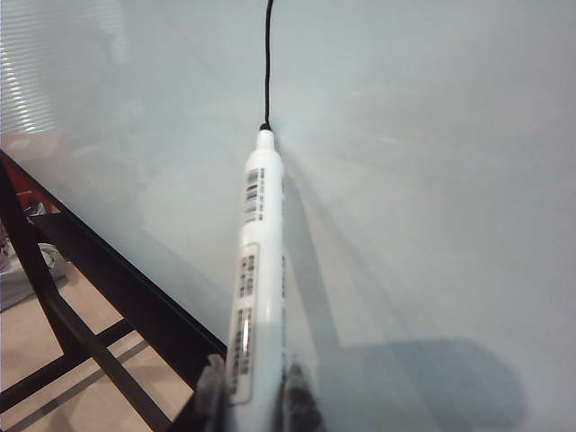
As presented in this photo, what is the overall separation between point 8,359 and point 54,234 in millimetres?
934

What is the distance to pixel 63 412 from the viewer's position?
3.250 ft

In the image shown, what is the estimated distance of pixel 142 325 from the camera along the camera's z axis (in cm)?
34.5

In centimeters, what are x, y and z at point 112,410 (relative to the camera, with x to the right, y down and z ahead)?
(-43.9, 47.5, 99.6)

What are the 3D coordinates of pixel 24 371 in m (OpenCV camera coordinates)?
(-0.720, 0.420, 1.099)

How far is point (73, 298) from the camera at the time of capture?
4.445ft

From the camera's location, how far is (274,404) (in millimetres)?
88

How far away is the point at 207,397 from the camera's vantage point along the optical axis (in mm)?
84

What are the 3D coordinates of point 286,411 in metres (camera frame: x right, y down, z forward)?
(-0.001, 0.039, 0.082)

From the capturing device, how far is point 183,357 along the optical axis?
12.45 inches

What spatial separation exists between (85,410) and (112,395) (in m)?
0.07

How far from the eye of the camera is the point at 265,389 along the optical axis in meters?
0.09

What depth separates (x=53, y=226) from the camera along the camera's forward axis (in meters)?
0.47

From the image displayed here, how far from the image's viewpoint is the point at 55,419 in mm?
976
